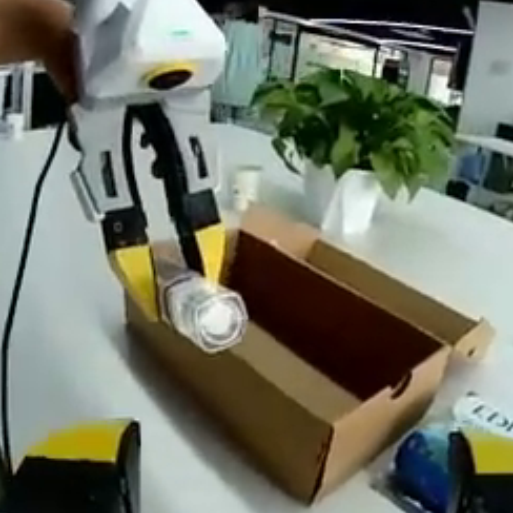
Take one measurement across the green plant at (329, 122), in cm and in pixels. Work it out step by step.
Real span ≈ 36.7 cm
Edge pixels: (255, 104), (451, 152)
Span in the image = sqrt((451 - 255)^2 + (152 - 104)^2) = 202 px
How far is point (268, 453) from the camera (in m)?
0.299
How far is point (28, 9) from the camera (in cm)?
21.1
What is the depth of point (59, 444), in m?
0.085
